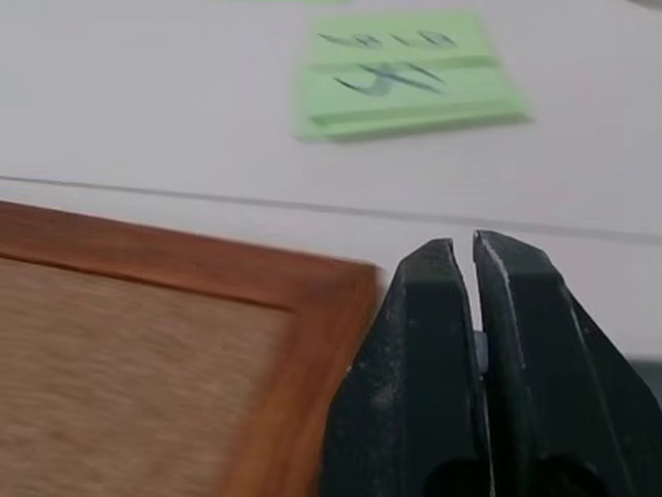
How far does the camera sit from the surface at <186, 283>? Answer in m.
0.181 m
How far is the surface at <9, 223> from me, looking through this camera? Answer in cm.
20.0 cm
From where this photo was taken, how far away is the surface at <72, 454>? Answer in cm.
15.0 cm
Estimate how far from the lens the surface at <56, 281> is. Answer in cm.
18.5 cm
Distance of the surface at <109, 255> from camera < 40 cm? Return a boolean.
true
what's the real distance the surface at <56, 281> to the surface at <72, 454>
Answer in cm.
5.3 cm
